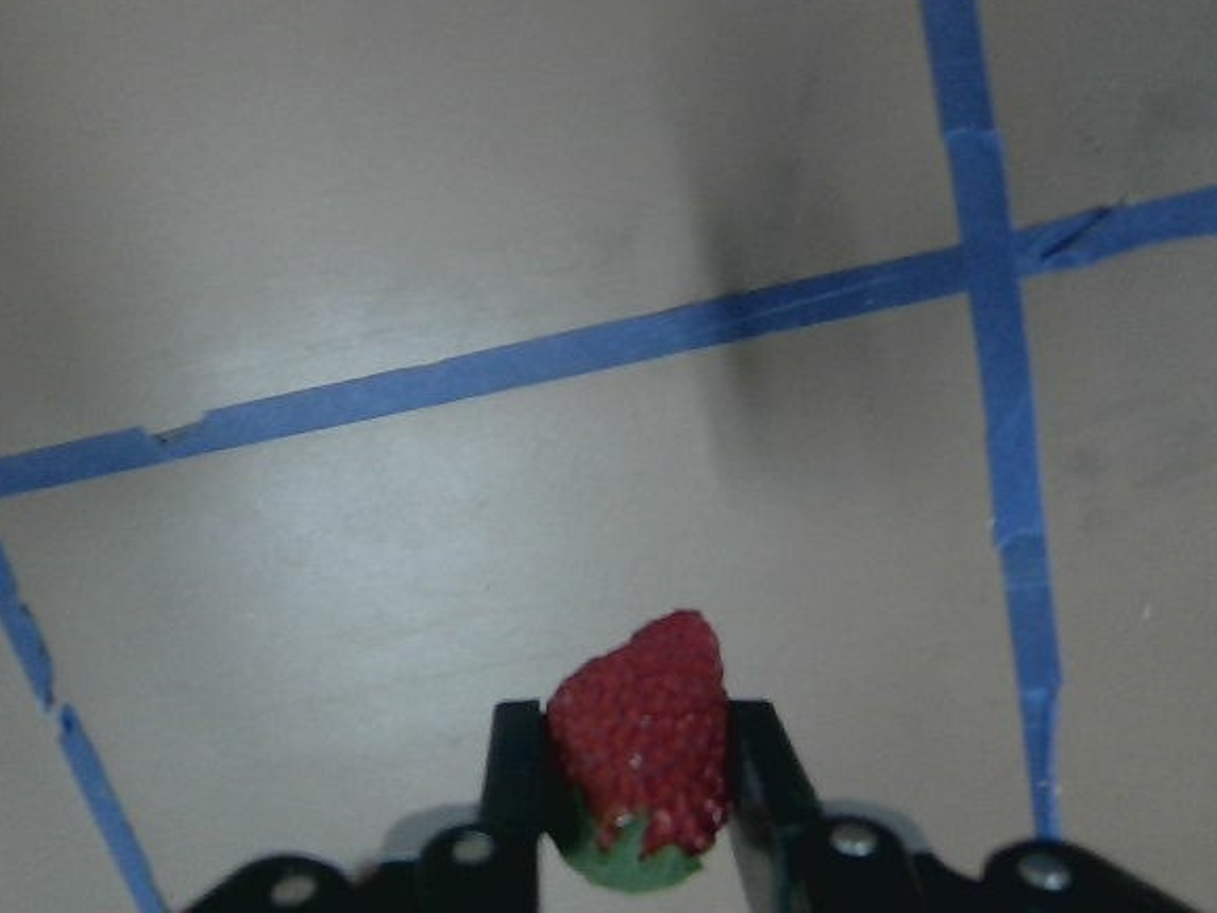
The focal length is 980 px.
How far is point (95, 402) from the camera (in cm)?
22.8
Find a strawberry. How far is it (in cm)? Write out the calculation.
Position in the image: (637, 722)
Edges: (557, 761), (727, 743)
Apparent span = sqrt((727 - 557)^2 + (761 - 743)^2) = 171 px
True span ≈ 2.4 cm
Distance from the camera = focal length * true span / apparent span = 980 * 2.4 / 171 = 13.8 cm
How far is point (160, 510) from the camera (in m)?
0.236
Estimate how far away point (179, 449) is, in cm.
23.0
